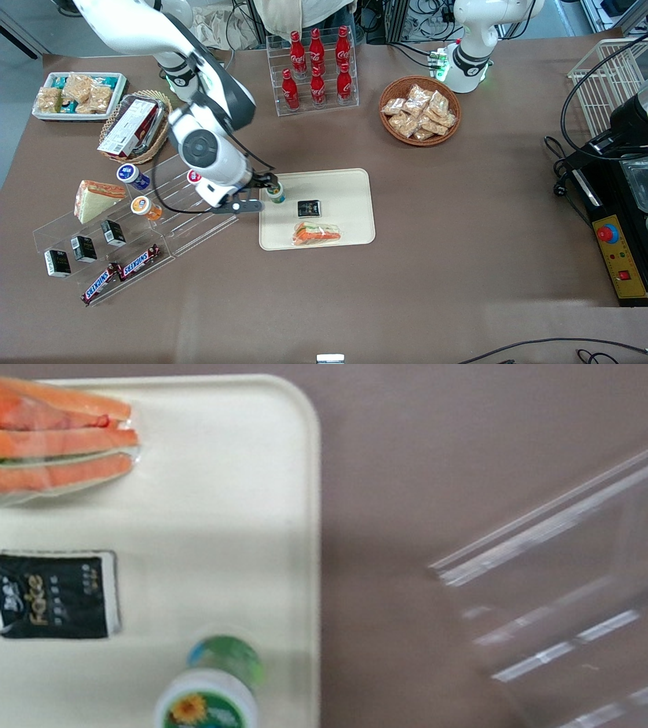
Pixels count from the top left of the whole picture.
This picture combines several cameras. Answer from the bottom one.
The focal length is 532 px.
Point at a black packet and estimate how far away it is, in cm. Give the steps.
Pixel: (52, 593)
Edge pixels: (52, 556), (53, 638)
Size in pixels = sqrt((53 - 52)^2 + (638 - 556)^2) = 82 px
Real size ≈ 5.2 cm
Depth = focal length * real size / size in pixels = 532 * 5.2 / 82 = 33.7 cm
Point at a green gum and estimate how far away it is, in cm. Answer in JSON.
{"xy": [207, 719], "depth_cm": 28.1}
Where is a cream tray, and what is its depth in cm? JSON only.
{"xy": [288, 483], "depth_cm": 33.0}
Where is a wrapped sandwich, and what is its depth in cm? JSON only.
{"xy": [19, 437], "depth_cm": 25.0}
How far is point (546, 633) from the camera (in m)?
0.351
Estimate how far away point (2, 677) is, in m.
0.373
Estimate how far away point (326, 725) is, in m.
0.376
